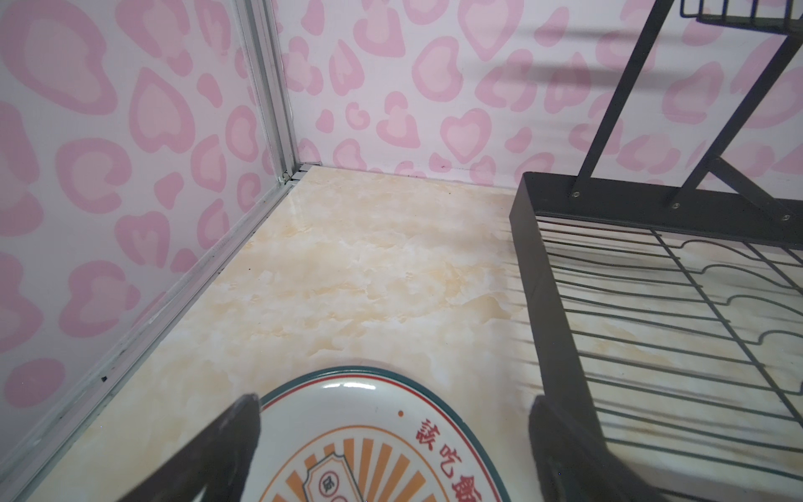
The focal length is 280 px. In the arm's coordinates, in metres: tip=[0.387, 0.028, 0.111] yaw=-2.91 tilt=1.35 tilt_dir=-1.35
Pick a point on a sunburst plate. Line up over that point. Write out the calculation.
Sunburst plate: at (369, 435)
Going straight down, the gripper lands at: (384, 491)
Error right in the image ~ -0.010 m
Error up in the image ~ 0.027 m
Image right, in the arm's axes = (cos(yaw), sin(yaw)) = (cos(-2.91), sin(-2.91)) = (-0.973, -0.230)
Image up, in the arm's axes = (-sin(yaw), cos(yaw)) = (0.230, -0.973)
Move = error right * image right + error up * image up = -0.010 * (-0.973, -0.230) + 0.027 * (0.230, -0.973) = (0.016, -0.024) m
Goal = tip + move = (0.387, 0.028) + (0.016, -0.024) = (0.403, 0.004) m
Length of the move = sqrt(0.016**2 + (-0.024)**2) = 0.029 m
Already lined up (within 0.02 m)? 0.029 >= 0.02, so no
